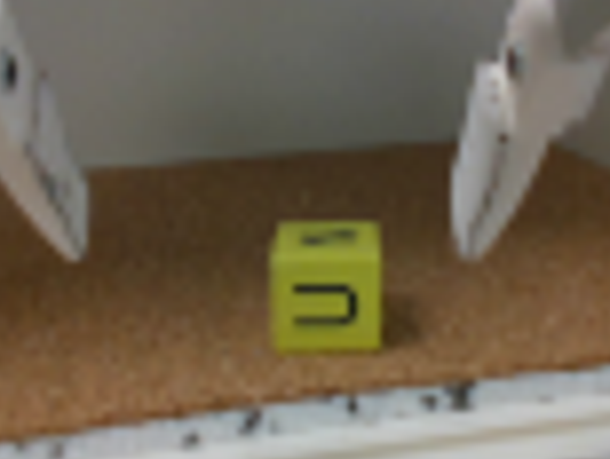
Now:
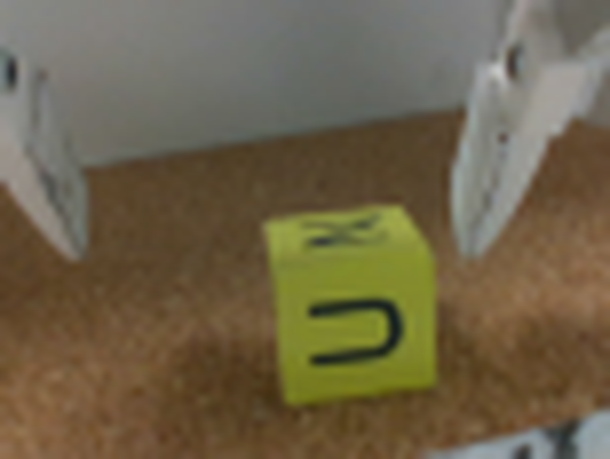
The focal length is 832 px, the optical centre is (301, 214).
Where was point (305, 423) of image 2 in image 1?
[284, 363]
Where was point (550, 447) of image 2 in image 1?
[451, 398]
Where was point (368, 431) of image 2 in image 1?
[325, 373]
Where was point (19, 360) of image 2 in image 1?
[101, 304]
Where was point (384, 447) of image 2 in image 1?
[332, 383]
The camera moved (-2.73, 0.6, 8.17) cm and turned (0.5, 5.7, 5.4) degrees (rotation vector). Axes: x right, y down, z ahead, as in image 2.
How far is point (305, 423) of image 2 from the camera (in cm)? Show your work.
In image 1: (284, 363)
Lens distortion: small
With the camera's turn undone = (284, 363) rotated by (-0.5, -5.7, -5.4) degrees = (215, 376)
Disparity in x = 215 - 305 = -90 px
Pixels from centre = 215 - 301 = -86 px
Depth = (focal length * move right - pixels from centre * move ahead) / disparity = (832 * (-2.73) - (-86) * 8.17) / (-90) = (-2271.36 - (-702.62)) / (-90) = -1568.74 / (-90) = 17.4 cm
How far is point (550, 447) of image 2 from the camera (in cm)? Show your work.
In image 1: (451, 398)
Lens distortion: small
With the camera's turn undone = (451, 398) rotated by (-0.5, -5.7, -5.4) degrees = (384, 392)
Disparity in x = 384 - 550 = -166 px
Pixels from centre = 384 - 301 = 83 px
Depth = (focal length * move right - pixels from centre * move ahead) / disparity = (832 * (-2.73) - 83 * 8.17) / (-166) = (-2271.36 - 678.11) / (-166) = -2949.47 / (-166) = 17.8 cm
